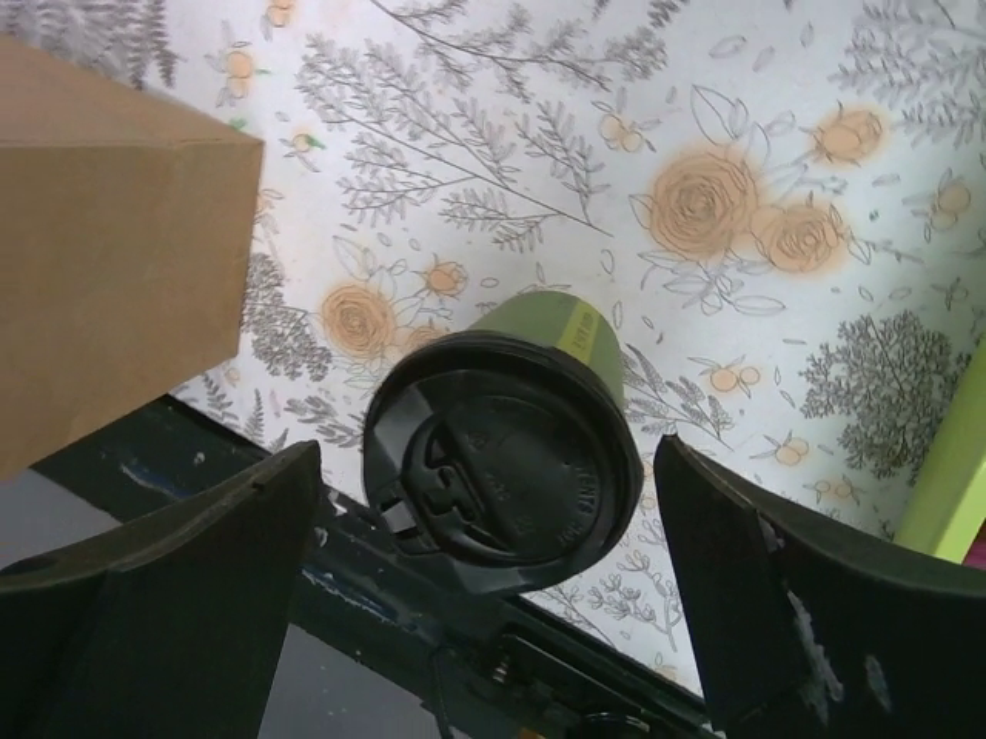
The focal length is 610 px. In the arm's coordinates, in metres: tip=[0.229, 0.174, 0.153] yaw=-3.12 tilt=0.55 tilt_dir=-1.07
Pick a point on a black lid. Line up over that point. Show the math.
Black lid: pixel (501, 465)
Going straight down, the gripper lands at: (513, 411)
Error right in the image ≈ -0.004 m
Error up in the image ≈ -0.019 m
Image right, in the arm's axes = (cos(yaw), sin(yaw)) = (cos(-3.12), sin(-3.12)) = (-1.000, -0.022)
Image up, in the arm's axes = (-sin(yaw), cos(yaw)) = (0.022, -1.000)
Move = error right * image right + error up * image up = -0.004 * (-1.000, -0.022) + (-0.019) * (0.022, -1.000) = (0.004, 0.019) m
New position = tip + move = (0.229, 0.174) + (0.004, 0.019) = (0.233, 0.193) m
Length of the move = sqrt(0.004^2 + 0.019^2) = 0.019 m
Lined up already (within 0.02 m)? 0.019 < 0.02, so yes
